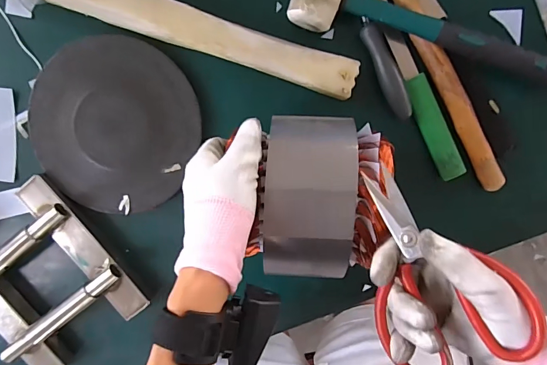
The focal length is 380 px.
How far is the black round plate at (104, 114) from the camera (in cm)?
43.7
